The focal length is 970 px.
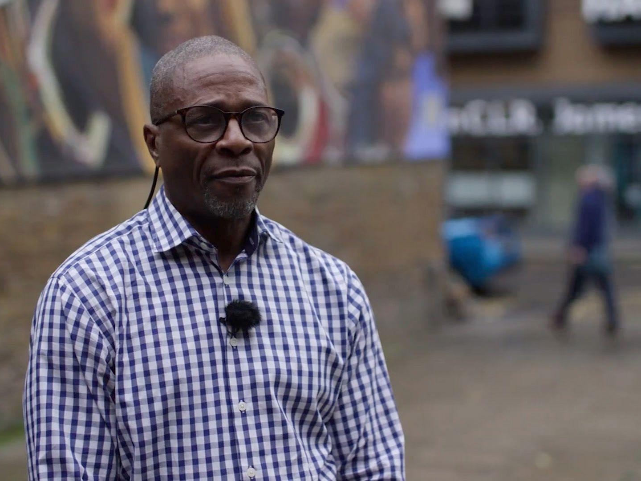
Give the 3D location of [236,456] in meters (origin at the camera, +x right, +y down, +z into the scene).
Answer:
(-0.17, 0.43, 1.96)

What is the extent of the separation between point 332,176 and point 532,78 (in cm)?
1586

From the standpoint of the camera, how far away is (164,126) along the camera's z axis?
6.77 feet

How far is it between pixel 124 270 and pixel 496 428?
5.90m

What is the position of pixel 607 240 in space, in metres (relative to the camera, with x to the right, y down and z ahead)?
(3.43, 0.00, 11.70)

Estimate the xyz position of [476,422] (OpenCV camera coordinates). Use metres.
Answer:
(1.22, 1.43, 7.65)

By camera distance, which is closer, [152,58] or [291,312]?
[291,312]

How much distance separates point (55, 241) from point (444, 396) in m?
3.67

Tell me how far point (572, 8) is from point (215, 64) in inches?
952

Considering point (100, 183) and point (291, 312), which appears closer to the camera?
point (291, 312)

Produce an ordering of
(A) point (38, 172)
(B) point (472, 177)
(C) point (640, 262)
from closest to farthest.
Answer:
(A) point (38, 172), (C) point (640, 262), (B) point (472, 177)

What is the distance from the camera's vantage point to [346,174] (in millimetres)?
10898

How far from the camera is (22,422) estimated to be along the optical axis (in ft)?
23.3

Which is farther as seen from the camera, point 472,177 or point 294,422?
point 472,177

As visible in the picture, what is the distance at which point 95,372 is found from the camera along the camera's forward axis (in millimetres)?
1888

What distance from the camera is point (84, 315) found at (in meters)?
1.88

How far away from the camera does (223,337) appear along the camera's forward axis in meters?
2.00

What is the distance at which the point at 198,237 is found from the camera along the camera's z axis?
2.03 m

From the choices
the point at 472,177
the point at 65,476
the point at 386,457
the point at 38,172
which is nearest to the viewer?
the point at 65,476

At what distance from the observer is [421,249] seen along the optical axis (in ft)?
41.0

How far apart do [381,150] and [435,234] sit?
180 cm

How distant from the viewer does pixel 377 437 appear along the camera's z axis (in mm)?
2284

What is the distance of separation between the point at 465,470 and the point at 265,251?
460cm
